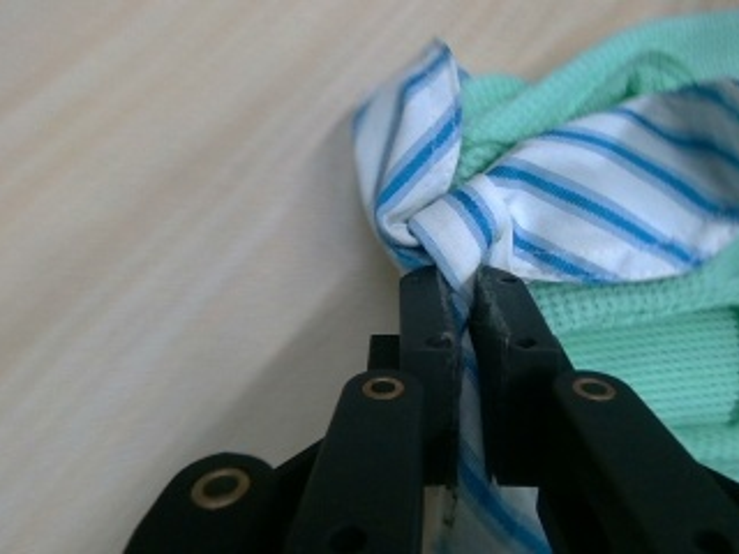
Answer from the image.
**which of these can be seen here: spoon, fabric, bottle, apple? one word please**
fabric

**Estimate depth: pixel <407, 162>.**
108 mm

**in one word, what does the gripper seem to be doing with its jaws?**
gripping

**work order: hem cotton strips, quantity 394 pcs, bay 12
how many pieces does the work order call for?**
it calls for 394 pieces.

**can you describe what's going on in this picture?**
a black gripper is holding a strip of white fabric with blue stripes, which looks knotted or twisted just past the jaws. behind it there's a bunched-up mint-green textured cloth. it's all on a pale, wood-look surface.

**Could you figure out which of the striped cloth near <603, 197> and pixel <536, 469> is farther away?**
the striped cloth near <603, 197>

